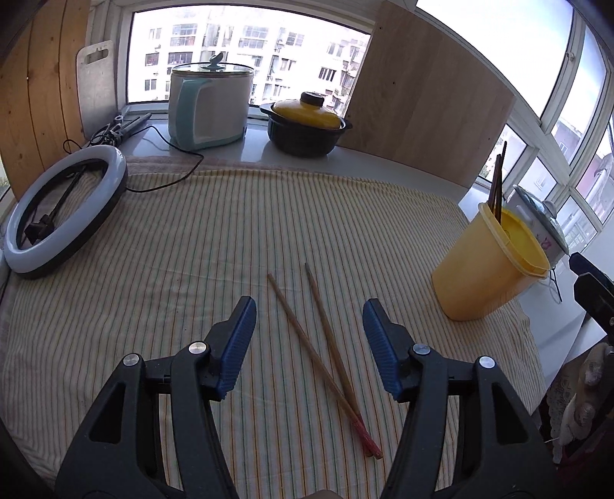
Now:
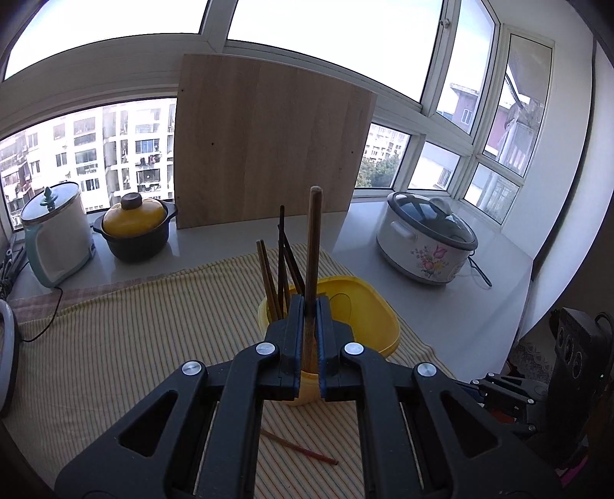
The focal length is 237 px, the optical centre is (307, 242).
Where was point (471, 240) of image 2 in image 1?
[565, 246]
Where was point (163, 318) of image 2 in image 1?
[338, 208]
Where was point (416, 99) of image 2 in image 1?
[538, 114]
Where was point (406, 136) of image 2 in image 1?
[523, 145]
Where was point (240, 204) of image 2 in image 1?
[397, 144]
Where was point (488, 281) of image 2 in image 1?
[560, 296]
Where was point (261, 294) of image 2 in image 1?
[422, 220]
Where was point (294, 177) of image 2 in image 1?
[444, 139]
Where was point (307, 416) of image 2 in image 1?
[461, 333]
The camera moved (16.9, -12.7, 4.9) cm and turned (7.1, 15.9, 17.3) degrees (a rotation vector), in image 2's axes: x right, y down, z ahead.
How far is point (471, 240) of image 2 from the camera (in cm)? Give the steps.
Same point in image 1: (565, 246)
Lens distortion: too large to triangulate
Depth ≈ 48.9 cm
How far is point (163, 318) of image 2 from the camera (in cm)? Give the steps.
Same point in image 1: (338, 208)
Lens distortion: too large to triangulate
Depth ≈ 31.6 cm
